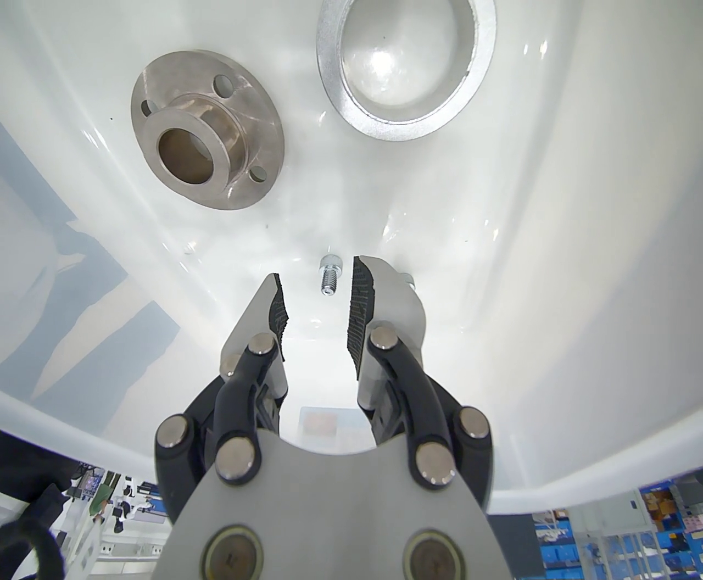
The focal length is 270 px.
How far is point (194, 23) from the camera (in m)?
0.078
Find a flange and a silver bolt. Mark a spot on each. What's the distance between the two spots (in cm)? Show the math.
Flange: at (208, 132), depth ≈ 8.0 cm
Silver bolt: at (330, 265), depth ≈ 14.4 cm
Gap across the image ≈ 5.1 cm
Depth gap = 14.4 - 8.0 = 6.4 cm
Total distance = √(gap across the image² + depth gap²) = √(5.1² + 6.4²) = 8.2 cm
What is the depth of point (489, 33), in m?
0.071
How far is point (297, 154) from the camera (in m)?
0.106
